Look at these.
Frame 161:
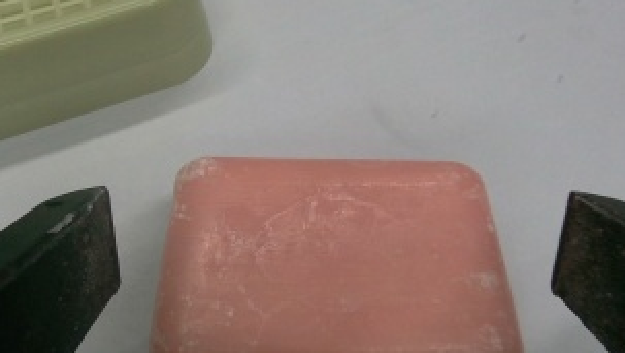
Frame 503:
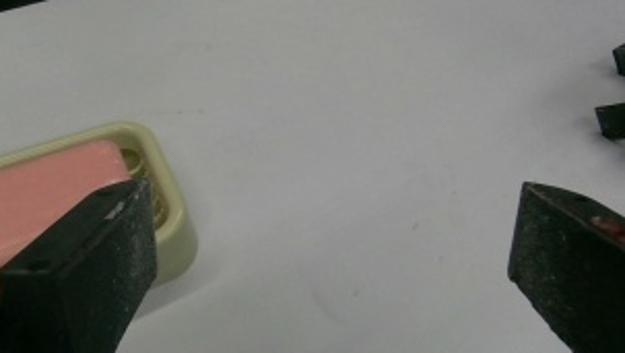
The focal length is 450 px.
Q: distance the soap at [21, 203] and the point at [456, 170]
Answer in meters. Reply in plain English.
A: Looks like 0.233 metres.
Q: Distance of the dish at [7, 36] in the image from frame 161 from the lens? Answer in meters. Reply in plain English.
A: Roughly 0.119 metres.
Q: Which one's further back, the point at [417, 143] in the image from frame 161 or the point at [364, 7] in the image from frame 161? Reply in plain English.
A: The point at [364, 7] in the image from frame 161 is deeper.
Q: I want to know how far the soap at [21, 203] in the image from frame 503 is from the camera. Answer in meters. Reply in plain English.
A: Around 0.183 metres.
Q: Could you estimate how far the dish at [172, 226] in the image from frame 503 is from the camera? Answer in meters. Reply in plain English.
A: Roughly 0.200 metres.
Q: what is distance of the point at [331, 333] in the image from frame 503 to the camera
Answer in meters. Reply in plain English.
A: About 0.209 metres from the camera.
